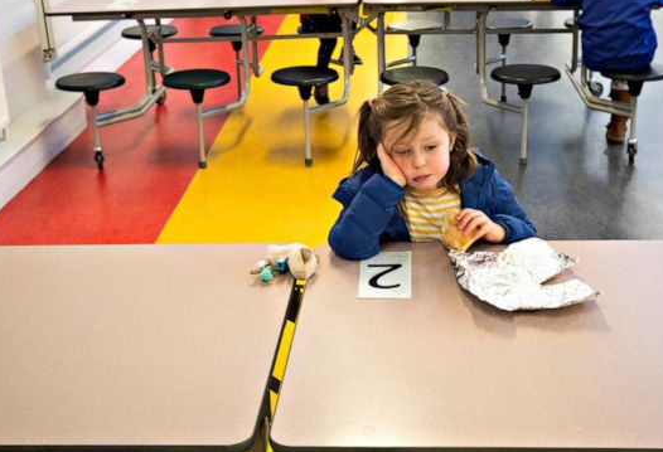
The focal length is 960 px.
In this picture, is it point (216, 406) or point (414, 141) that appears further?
point (414, 141)

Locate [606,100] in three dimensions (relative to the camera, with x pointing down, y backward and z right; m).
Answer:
(-0.65, -4.87, 1.43)

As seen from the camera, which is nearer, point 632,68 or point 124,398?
point 124,398

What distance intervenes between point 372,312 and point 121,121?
362cm

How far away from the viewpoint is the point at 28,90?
5.25 m

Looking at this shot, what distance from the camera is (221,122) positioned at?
5527 mm

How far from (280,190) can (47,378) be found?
2.89 m

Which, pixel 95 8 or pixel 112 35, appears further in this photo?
pixel 112 35

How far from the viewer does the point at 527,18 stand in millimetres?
7851

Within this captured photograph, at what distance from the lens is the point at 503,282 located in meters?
1.82

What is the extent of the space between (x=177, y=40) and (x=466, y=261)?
399 centimetres

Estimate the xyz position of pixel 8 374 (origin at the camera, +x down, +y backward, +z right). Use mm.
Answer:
(248, -1634, -539)

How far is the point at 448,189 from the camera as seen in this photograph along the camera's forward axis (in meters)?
2.11

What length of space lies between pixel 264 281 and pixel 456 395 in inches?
21.7

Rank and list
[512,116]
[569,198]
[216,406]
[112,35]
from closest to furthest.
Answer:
[216,406], [569,198], [512,116], [112,35]

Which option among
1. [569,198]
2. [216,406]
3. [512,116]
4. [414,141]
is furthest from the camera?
[512,116]

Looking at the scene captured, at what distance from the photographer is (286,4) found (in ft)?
15.8

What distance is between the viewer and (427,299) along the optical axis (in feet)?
6.01

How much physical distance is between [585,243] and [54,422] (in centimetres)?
116

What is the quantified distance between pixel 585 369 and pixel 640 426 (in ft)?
0.58

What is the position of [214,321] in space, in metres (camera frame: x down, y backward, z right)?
(0.18, -1.78, -0.21)

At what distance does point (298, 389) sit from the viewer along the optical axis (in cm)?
155

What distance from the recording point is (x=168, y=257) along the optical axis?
2060mm
